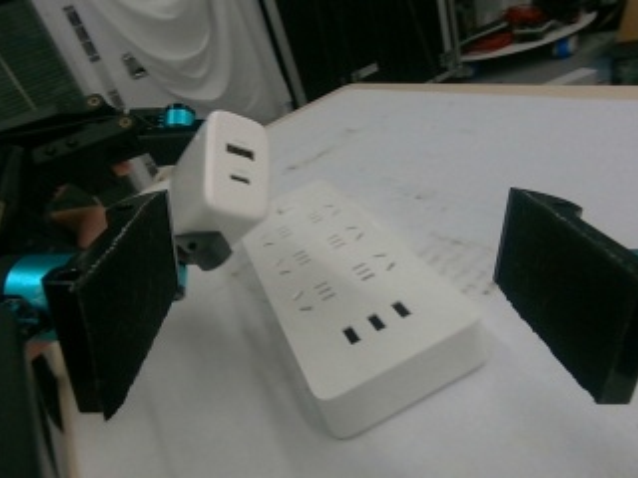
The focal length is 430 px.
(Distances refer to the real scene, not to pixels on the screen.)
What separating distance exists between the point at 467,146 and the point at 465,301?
0.246m

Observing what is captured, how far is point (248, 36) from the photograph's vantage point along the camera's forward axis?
1.717 meters

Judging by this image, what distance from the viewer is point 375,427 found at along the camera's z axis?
200mm

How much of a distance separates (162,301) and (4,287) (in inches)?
1.23

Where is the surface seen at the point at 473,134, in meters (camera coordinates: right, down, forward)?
(0.151, -0.103, 0.430)

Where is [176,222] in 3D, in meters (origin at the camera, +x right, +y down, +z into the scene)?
(-0.059, -0.007, 0.178)

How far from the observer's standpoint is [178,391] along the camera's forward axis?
256 millimetres

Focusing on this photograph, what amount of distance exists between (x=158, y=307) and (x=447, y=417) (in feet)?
0.494

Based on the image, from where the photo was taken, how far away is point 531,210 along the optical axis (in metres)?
0.100

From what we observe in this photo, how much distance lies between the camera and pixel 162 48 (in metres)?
1.640

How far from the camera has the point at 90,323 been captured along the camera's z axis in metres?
0.068

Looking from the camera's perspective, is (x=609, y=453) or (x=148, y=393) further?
(x=148, y=393)

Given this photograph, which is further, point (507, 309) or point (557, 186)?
point (557, 186)

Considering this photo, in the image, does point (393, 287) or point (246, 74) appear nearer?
point (393, 287)

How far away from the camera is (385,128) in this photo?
0.517 metres

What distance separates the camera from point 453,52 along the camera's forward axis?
2511mm

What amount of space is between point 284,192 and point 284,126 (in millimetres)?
235

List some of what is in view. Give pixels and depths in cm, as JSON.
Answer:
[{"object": "white power strip", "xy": [349, 299], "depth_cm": 23.5}]
